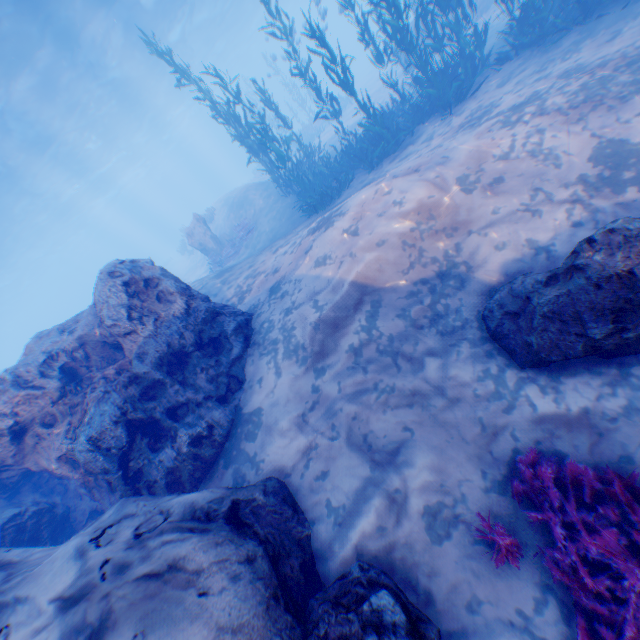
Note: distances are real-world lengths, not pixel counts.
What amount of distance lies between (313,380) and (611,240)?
4027mm

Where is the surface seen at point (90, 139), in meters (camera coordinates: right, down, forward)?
(-20.46, -16.09, 28.53)

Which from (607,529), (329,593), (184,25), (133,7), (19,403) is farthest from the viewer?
(184,25)

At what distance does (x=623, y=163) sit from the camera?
486 centimetres

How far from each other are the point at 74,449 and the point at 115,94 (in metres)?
31.3

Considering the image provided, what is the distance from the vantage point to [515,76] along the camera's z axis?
27.7ft

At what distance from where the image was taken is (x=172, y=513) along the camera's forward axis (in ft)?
12.6

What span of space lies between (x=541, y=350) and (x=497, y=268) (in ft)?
5.37

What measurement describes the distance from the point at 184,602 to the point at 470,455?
11.1 feet

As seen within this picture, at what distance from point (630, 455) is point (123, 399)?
6835mm

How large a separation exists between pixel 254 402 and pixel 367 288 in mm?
2828

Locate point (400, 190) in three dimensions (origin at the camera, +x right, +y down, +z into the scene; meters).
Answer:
(1.62, -2.61, 6.45)

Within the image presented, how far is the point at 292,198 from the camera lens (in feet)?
49.6

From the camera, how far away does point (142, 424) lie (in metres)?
5.36

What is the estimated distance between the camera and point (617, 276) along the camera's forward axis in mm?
3047

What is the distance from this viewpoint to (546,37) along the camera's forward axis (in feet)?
28.7

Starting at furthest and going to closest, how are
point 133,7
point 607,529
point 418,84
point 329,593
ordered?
point 133,7 → point 418,84 → point 329,593 → point 607,529

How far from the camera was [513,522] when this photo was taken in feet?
11.5

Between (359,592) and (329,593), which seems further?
(329,593)

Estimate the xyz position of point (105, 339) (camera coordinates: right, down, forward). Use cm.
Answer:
(-460, 42, 687)

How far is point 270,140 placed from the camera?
487 inches

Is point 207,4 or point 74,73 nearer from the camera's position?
point 74,73

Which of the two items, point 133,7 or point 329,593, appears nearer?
point 329,593
